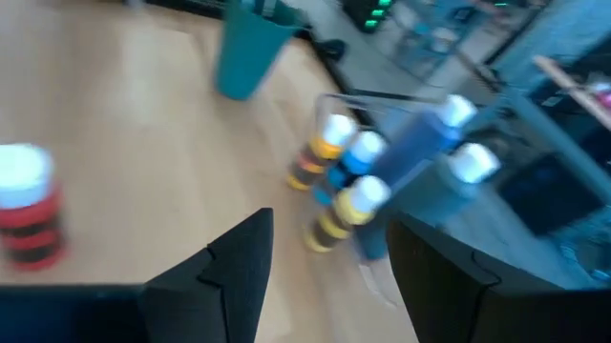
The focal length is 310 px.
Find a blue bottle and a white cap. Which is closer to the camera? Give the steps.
Blue bottle: pixel (353, 166), depth ≈ 32.2 cm
White cap: pixel (26, 162), depth ≈ 15.6 cm
Depths: 15.6 < 32.2
Closer to the camera: white cap
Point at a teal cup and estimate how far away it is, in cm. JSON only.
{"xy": [258, 34], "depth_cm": 33.8}
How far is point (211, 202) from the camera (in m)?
0.306
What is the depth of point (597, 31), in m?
2.987
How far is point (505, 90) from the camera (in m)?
2.681
